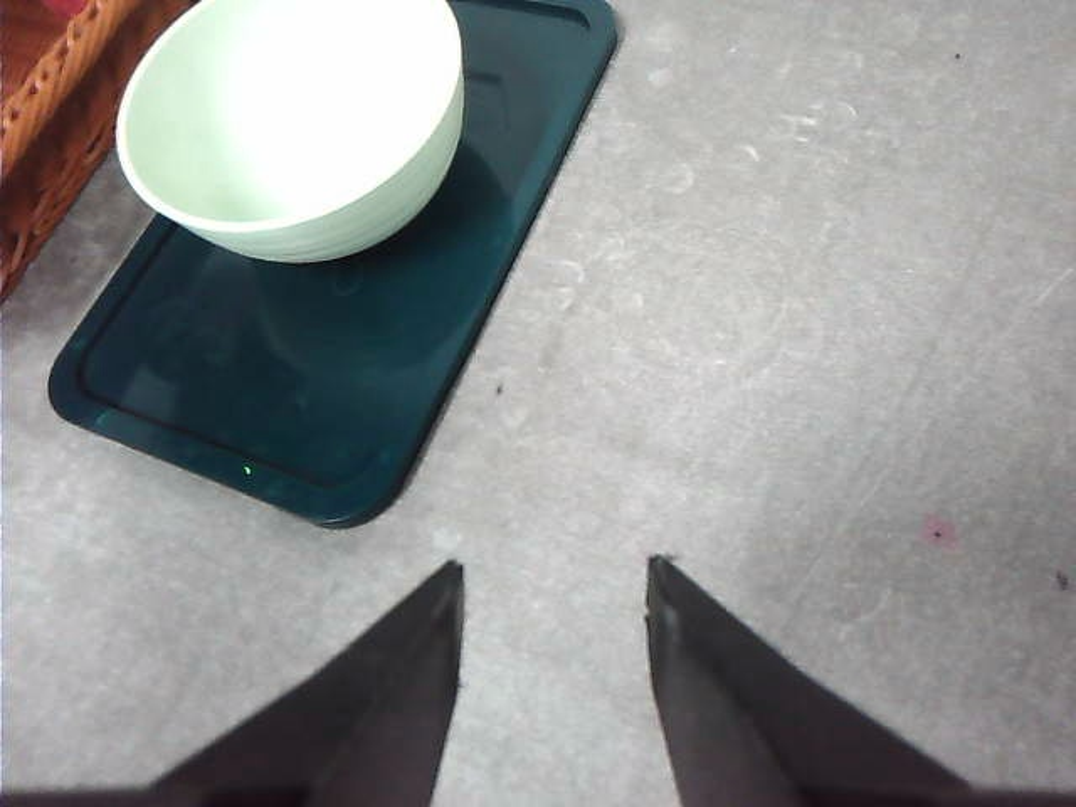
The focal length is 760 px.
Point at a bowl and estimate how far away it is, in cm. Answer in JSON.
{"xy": [290, 126], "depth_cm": 33.2}
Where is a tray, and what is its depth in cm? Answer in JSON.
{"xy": [293, 385], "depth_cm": 29.9}
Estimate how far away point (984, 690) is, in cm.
22.8
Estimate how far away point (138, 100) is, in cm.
28.9
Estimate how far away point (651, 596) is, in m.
0.113
